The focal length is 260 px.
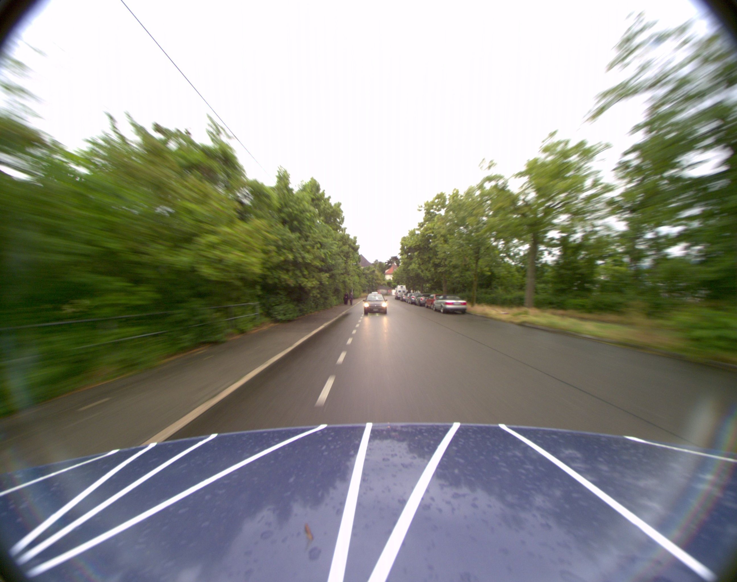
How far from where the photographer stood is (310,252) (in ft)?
41.7

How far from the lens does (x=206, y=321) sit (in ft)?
21.5

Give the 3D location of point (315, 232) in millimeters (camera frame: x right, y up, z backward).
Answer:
(-2875, 3212, -13663)

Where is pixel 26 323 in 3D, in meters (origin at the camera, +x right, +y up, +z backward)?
(-4.85, -0.42, -3.66)

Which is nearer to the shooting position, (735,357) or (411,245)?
(735,357)

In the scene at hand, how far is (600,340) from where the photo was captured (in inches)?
312

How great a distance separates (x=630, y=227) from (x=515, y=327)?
11.8m

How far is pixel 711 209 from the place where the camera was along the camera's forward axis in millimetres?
5691

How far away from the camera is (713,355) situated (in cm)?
519

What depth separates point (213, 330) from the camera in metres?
7.50

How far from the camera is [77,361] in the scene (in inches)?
166

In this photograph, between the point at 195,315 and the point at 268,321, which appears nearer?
the point at 195,315

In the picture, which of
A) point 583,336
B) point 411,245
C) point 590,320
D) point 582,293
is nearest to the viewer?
point 583,336

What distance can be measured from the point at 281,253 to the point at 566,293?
17620 mm

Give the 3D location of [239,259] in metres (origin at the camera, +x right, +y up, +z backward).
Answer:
(-2.91, 0.77, -5.75)

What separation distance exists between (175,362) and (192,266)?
2.37 m

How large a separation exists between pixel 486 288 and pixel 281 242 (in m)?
25.5

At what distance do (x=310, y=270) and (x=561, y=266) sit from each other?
16121 millimetres

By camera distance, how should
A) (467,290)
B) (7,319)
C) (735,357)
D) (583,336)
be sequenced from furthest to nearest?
(467,290) → (583,336) → (735,357) → (7,319)

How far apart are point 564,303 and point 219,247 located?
1829 centimetres

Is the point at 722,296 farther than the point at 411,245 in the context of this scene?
No

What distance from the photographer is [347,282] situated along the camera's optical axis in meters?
31.7

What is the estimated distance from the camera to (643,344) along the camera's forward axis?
22.9 ft
